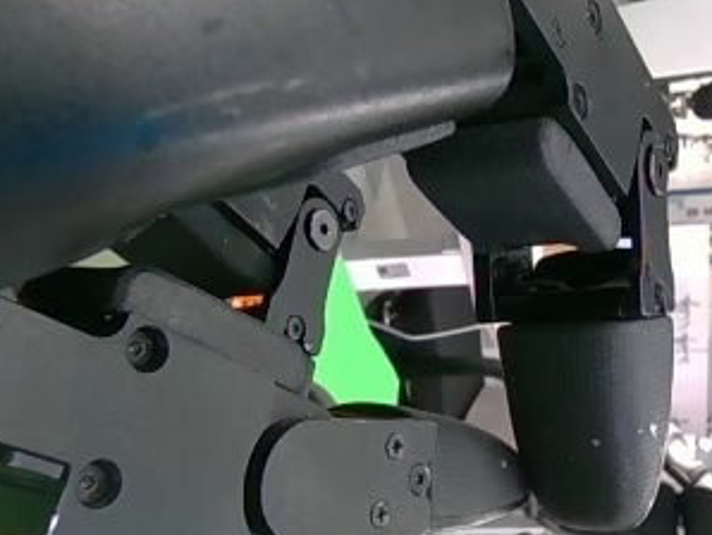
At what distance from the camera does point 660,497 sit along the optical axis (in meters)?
2.215

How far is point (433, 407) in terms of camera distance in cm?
199.0

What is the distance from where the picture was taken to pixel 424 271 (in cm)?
143.0

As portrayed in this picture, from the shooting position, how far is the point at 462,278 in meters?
1.447

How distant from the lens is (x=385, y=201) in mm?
1463
